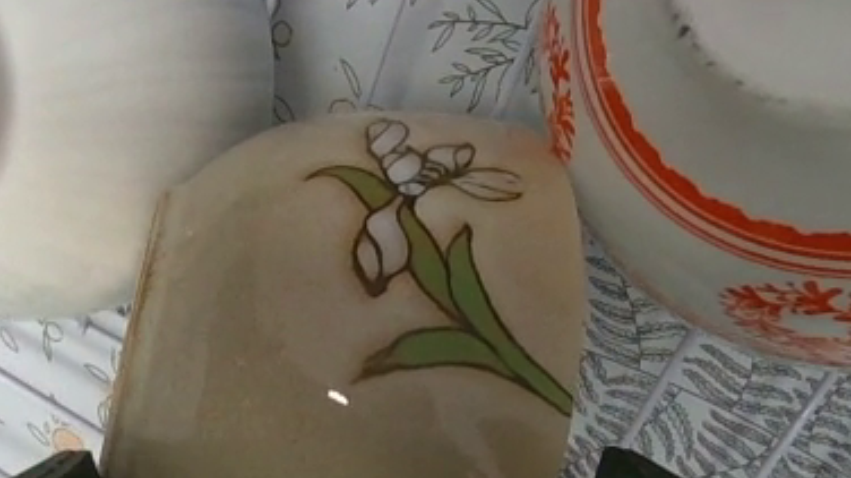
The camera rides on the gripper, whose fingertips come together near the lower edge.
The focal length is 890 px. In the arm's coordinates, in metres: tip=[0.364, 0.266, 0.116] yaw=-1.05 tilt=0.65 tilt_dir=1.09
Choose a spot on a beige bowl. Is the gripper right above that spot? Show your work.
Beige bowl: pixel (340, 431)
Where the gripper would land: (345, 470)
Gap right in the picture ≈ 0.006 m
Gap up in the picture ≈ 0.015 m
Picture right, in the arm's axes = (cos(yaw), sin(yaw)) = (cos(-1.05), sin(-1.05)) = (0.498, -0.867)
Picture up, in the arm's axes = (-sin(yaw), cos(yaw)) = (0.867, 0.498)
Move = gap right · picture right + gap up · picture up = 0.006 · (0.498, -0.867) + 0.015 · (0.867, 0.498) = (0.016, 0.002) m
Goal = tip + move = (0.364, 0.266) + (0.016, 0.002) = (0.380, 0.268) m
Length of the move = √(0.016² + 0.002²) = 0.016 m
Lined up (within 0.02 m)? 0.016 < 0.02, so yes
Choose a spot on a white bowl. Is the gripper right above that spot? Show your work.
White bowl: pixel (3, 35)
Where the gripper would land: (345, 470)
Gap right in the picture ≈ -0.069 m
Gap up in the picture ≈ 0.069 m
Picture right, in the arm's axes = (cos(yaw), sin(yaw)) = (cos(-1.05), sin(-1.05)) = (0.498, -0.867)
Picture up, in the arm's axes = (-sin(yaw), cos(yaw)) = (0.867, 0.498)
Move = gap right · picture right + gap up · picture up = -0.069 · (0.498, -0.867) + 0.069 · (0.867, 0.498) = (0.025, 0.094) m
Goal = tip + move = (0.364, 0.266) + (0.025, 0.094) = (0.389, 0.360) m
Length of the move = √(0.025² + 0.094²) = 0.097 m
Lined up (within 0.02 m)? 0.097 ≥ 0.02, so no
